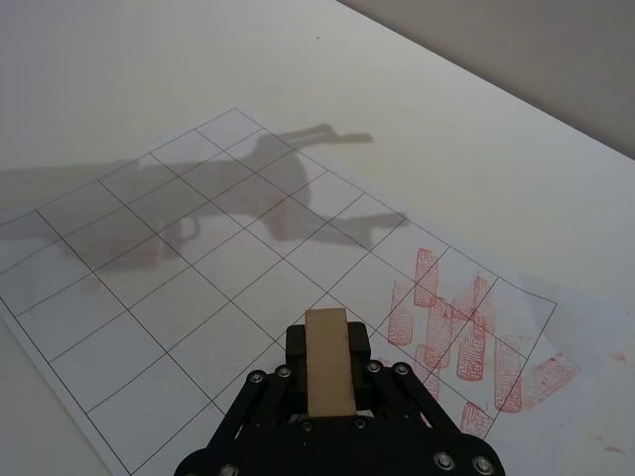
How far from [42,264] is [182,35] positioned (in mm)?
259

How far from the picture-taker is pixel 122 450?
18.4cm

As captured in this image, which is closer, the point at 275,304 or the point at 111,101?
the point at 275,304

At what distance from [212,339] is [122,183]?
13.9 centimetres

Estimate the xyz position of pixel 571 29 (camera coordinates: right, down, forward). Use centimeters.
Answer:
(20.3, -16.6, 30.7)

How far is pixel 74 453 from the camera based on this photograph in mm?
181

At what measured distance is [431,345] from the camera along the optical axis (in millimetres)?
212

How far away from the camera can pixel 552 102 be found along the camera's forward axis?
34.1 centimetres

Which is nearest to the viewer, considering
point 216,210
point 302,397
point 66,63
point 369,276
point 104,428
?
point 302,397

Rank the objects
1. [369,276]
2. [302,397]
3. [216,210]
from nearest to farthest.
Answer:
[302,397]
[369,276]
[216,210]

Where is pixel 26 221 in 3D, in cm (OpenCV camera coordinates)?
(-19.4, -1.1, 25.9)

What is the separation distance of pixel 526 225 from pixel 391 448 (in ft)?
0.657

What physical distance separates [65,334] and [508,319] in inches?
9.74

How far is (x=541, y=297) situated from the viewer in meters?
0.225

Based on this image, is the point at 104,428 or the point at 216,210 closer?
the point at 104,428

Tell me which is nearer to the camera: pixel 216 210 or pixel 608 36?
pixel 216 210

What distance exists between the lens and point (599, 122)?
321mm

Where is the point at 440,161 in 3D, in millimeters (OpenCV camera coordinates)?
(90, -56, 284)

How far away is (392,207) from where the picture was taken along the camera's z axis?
0.261 m

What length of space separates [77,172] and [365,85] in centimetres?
23.3

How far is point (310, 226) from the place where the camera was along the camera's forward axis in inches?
9.98

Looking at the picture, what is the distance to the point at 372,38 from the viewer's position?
1.165 feet
